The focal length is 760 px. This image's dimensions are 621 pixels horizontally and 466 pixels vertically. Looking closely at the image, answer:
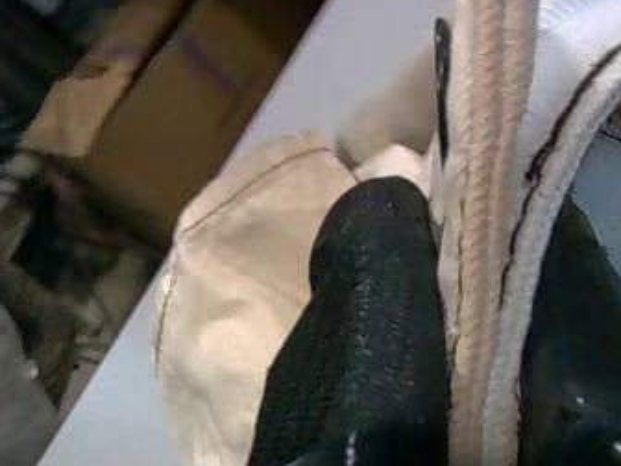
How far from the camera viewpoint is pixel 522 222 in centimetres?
6.1

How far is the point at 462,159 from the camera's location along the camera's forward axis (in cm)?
6.1

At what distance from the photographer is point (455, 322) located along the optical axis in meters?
0.061

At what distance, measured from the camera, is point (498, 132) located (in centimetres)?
5.9

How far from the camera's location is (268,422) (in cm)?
6.1

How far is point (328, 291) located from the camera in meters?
0.066

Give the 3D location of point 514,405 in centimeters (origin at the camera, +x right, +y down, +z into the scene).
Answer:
(1.6, 1.3, 5.9)

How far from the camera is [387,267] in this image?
64mm

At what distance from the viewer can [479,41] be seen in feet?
0.196

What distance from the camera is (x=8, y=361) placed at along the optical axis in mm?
1052
